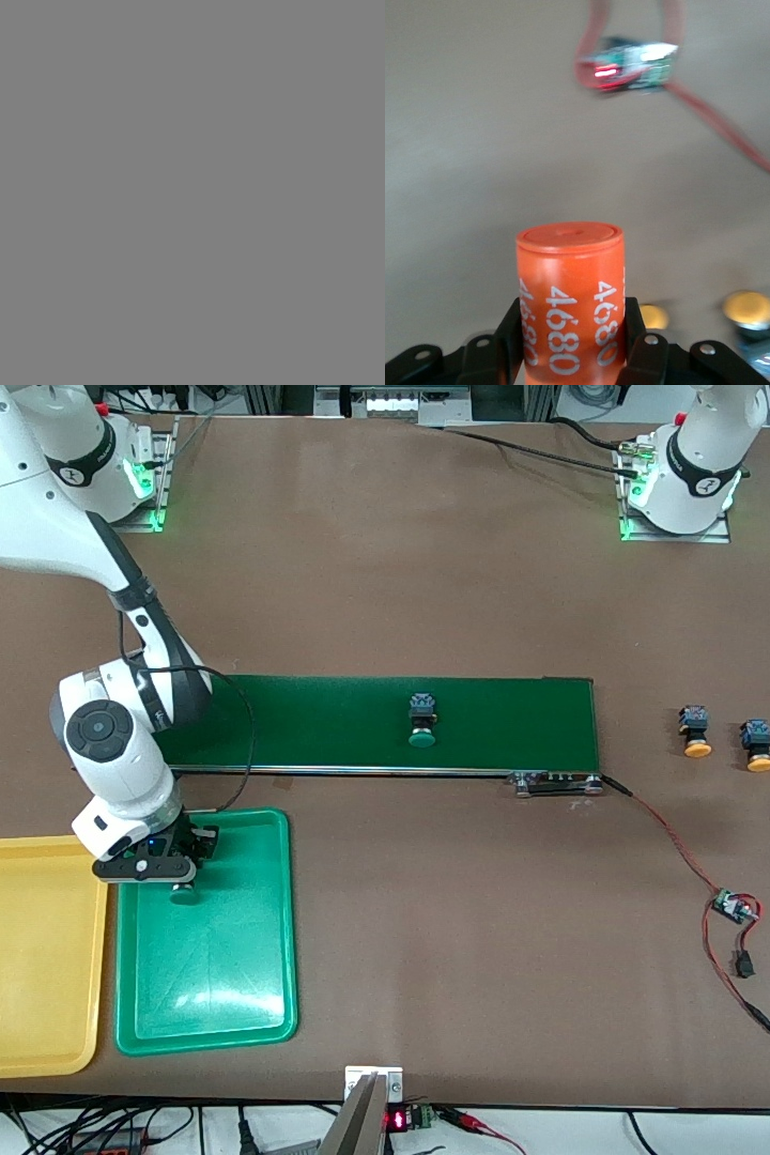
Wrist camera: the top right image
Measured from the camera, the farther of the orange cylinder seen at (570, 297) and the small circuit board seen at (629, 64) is the small circuit board.
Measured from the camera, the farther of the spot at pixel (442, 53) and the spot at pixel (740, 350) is the spot at pixel (740, 350).
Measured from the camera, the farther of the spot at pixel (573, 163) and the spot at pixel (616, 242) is the spot at pixel (573, 163).
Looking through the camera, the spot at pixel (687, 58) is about 24.7 cm away.
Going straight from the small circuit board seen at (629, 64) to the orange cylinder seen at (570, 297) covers 19.2 cm.
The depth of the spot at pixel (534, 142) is 27.0 cm.
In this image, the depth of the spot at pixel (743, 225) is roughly 27.8 cm.
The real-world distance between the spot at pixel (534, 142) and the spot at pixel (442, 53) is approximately 10.0 cm.
